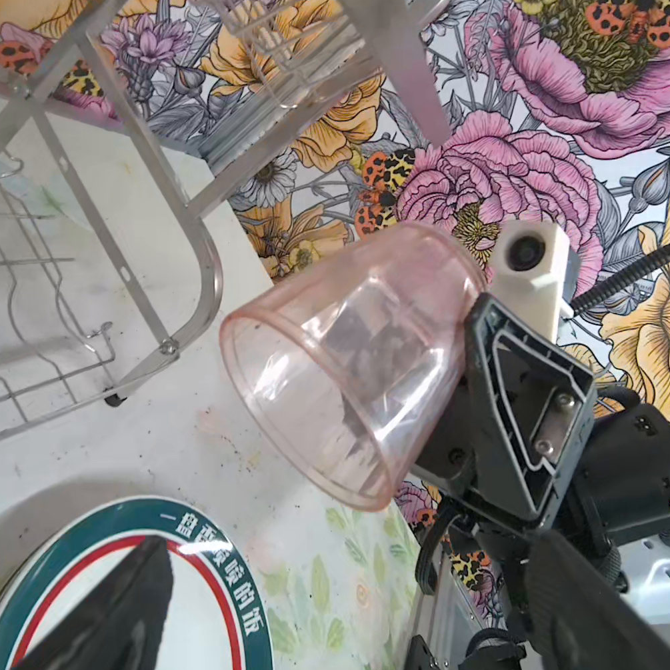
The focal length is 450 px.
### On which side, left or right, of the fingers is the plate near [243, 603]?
That's left.

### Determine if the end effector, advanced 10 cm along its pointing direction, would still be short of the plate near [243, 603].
Yes

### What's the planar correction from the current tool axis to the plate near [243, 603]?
It's 8.2 cm left and 26.2 cm down.

